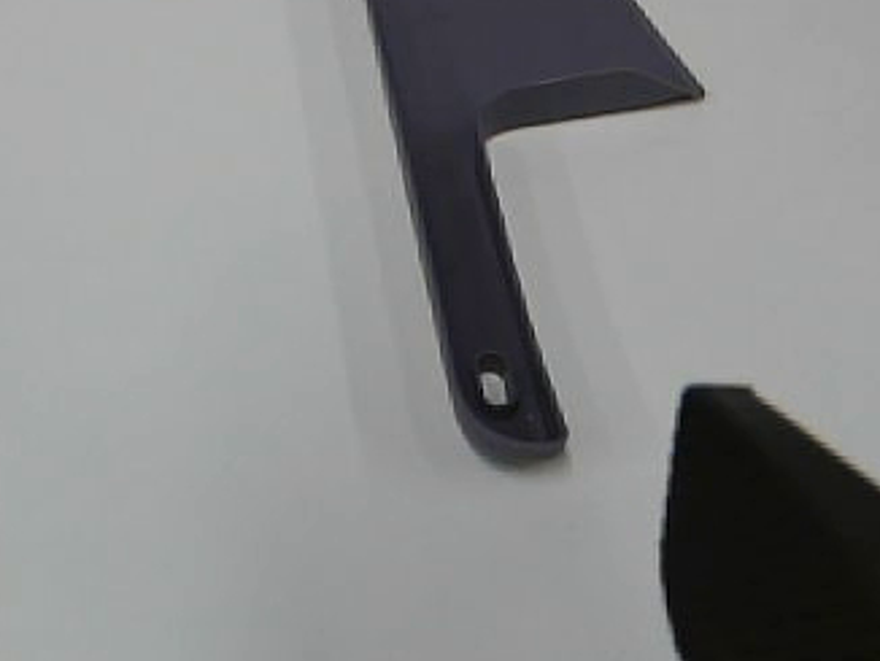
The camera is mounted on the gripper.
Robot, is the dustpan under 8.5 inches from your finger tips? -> No.
